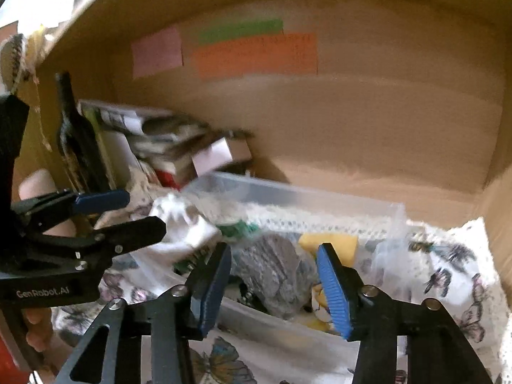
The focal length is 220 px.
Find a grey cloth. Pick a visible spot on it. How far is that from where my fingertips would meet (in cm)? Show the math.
Where the fingertips would meet: at (275, 256), depth ≈ 12.9 cm
Grey cloth: at (275, 273), depth ≈ 15.5 cm
Ahead = object depth - fingertip depth = 15.5 - 12.9 = 2.6 cm
Right of the fingertips ≈ 0.0 cm
Down from the fingertips ≈ 2.0 cm
Total distance = sqrt(ahead^2 + right^2 + down^2) = sqrt(2.6^2 + 0.0^2 + 2.0^2) = 3.3 cm
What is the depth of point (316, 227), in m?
0.289
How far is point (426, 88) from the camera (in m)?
0.229
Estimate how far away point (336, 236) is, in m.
0.233
